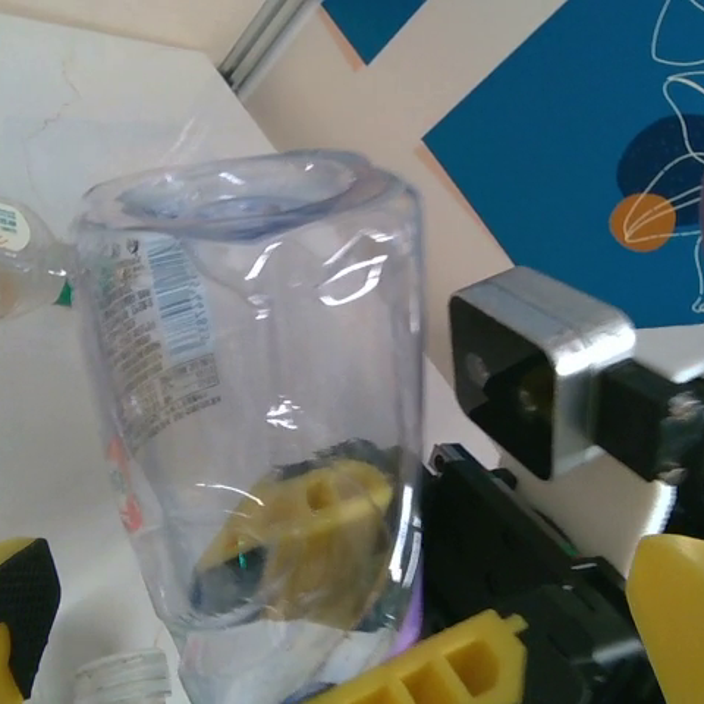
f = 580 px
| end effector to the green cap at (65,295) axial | 25.5 centimetres |
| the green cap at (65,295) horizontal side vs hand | left |
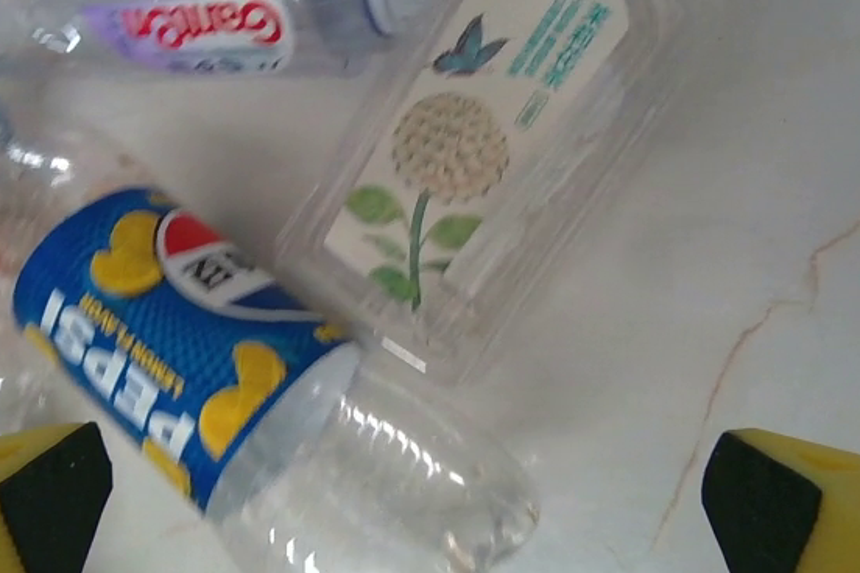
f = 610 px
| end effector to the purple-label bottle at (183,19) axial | 9.7 centimetres |
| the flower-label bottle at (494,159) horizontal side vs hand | right |
